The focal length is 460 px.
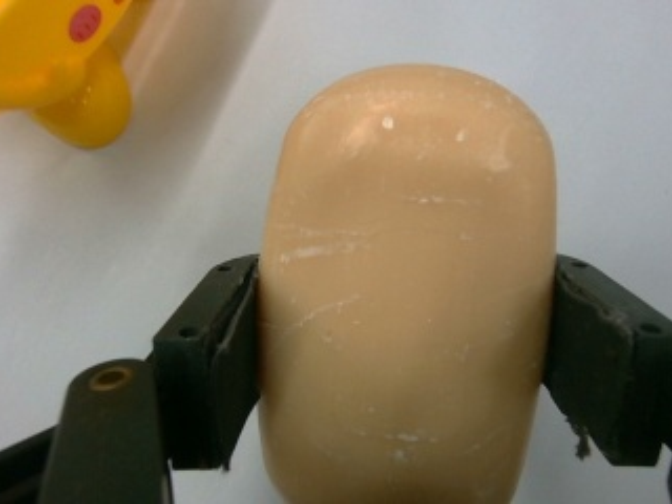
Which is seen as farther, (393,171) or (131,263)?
(131,263)

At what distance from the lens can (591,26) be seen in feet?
0.453

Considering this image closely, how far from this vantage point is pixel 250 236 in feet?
0.461

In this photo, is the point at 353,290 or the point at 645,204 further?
the point at 645,204

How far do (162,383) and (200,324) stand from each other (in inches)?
0.40

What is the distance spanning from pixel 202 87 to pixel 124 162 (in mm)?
35

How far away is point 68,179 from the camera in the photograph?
0.492 feet

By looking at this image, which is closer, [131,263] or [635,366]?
[635,366]

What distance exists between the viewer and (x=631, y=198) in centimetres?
13.0

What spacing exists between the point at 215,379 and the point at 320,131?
0.044 meters

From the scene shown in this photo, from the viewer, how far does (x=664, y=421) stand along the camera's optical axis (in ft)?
0.215

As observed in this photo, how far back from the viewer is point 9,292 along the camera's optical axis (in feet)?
0.481

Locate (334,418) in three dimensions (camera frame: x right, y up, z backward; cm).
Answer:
(0.0, -3.0, -8.1)

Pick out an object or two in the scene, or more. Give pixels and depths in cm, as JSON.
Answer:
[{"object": "small handle", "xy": [89, 108], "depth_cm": 13.5}]

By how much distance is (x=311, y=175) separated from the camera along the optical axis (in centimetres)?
7.9

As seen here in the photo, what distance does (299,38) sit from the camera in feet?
0.487

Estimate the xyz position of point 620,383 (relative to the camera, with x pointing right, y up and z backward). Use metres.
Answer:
(0.043, -0.020, -0.066)

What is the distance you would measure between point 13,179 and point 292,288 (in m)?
0.123
